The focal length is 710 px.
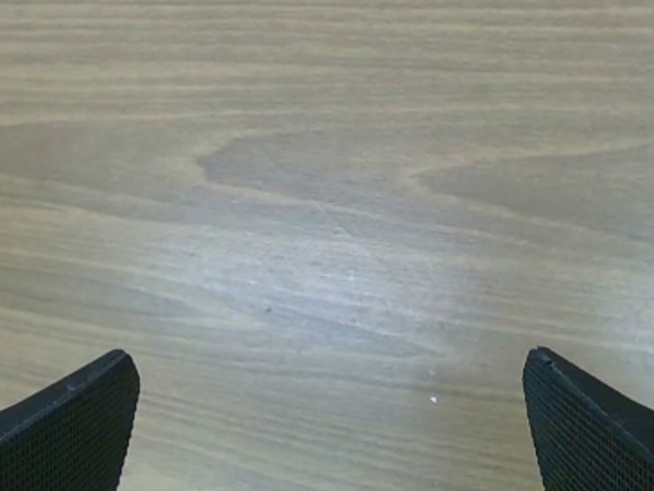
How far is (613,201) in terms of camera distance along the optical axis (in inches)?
10.82

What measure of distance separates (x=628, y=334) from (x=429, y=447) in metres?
0.091

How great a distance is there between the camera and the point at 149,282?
340 millimetres

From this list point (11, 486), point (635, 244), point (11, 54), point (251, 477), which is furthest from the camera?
point (11, 54)

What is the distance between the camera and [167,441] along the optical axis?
326 millimetres

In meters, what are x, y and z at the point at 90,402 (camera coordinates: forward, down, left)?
(0.126, 0.028, 0.042)

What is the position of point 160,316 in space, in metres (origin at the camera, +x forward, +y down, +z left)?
(0.336, 0.034, 0.079)

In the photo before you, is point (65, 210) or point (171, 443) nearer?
point (171, 443)

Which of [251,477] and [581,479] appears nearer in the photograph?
[581,479]

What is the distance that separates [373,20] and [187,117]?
10.0 cm

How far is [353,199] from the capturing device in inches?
12.24

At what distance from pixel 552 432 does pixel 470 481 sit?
0.164 m

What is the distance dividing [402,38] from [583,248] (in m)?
0.121

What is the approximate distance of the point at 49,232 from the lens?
1.191 ft

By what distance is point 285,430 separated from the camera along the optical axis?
0.308 m

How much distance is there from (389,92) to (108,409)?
0.215 m

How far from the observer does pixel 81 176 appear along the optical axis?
36.1cm

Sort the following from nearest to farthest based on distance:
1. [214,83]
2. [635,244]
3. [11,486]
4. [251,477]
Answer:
[11,486]
[635,244]
[251,477]
[214,83]

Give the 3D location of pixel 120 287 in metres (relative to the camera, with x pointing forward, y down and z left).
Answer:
(0.345, 0.021, 0.100)

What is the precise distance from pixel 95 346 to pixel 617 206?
0.247 meters

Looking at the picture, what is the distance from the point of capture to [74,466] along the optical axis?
11.8cm

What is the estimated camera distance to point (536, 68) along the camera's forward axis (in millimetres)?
291
